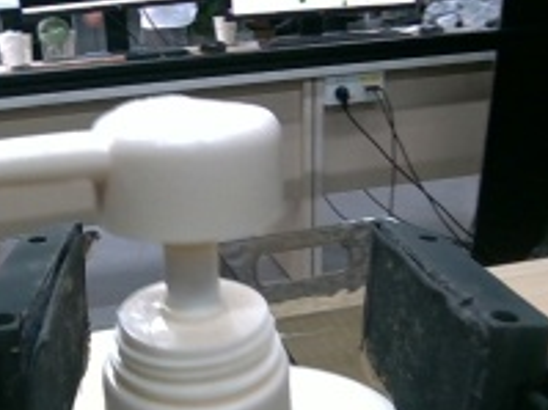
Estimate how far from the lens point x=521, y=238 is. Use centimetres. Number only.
153.1

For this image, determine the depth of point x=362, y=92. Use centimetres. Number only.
176.3

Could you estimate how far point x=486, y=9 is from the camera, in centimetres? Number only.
197.1

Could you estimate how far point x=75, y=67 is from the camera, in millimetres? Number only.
1047

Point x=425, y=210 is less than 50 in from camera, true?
No

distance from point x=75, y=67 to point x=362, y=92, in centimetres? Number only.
93.6

